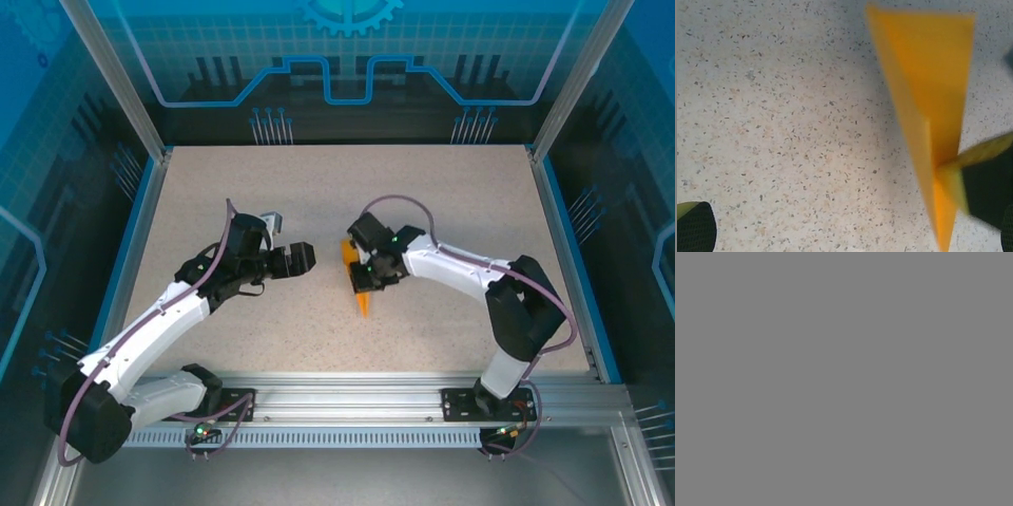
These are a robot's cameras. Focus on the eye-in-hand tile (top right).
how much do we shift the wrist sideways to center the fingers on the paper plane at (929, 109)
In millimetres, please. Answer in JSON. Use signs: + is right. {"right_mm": 53}
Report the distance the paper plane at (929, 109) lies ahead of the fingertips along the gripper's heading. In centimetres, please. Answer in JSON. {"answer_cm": 15.0}
